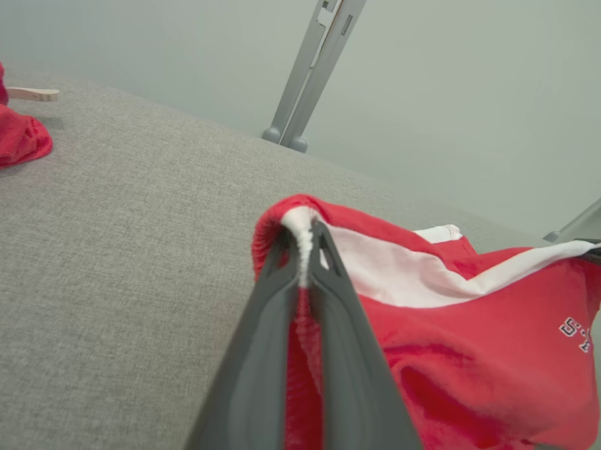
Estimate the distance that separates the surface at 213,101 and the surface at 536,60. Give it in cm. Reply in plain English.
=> distance from the surface at 213,101 to the surface at 536,60 is roughly 68.6 centimeters
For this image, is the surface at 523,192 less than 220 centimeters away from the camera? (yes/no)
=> Yes.
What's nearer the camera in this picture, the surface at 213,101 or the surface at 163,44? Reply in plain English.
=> In the depth comparison of the surface at 213,101 and the surface at 163,44, the closer one is the surface at 163,44.
